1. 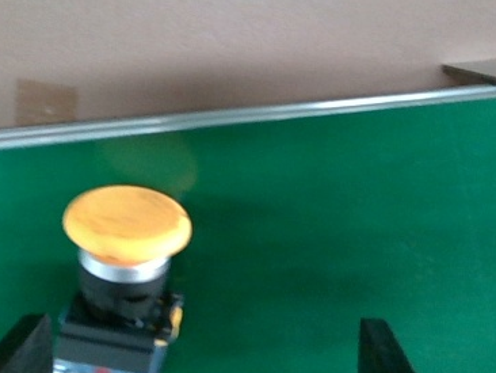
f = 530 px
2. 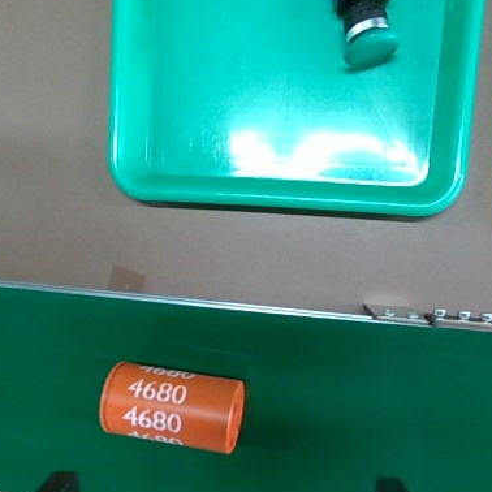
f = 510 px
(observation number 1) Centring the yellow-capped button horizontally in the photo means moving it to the right.
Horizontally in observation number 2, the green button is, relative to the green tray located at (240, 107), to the right.
